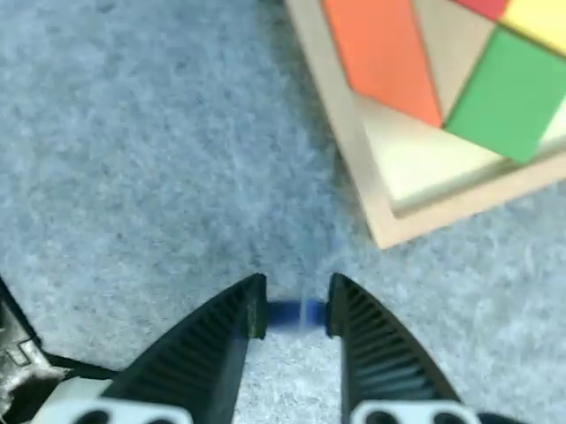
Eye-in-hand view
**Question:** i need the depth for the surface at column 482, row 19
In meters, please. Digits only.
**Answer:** 0.128

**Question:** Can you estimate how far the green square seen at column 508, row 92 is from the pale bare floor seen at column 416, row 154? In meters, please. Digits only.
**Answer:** 0.035

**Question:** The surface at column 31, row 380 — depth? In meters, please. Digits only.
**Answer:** 0.172

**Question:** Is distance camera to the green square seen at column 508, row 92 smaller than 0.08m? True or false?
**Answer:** false

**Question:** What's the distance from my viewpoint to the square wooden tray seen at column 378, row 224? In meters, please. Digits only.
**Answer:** 0.149

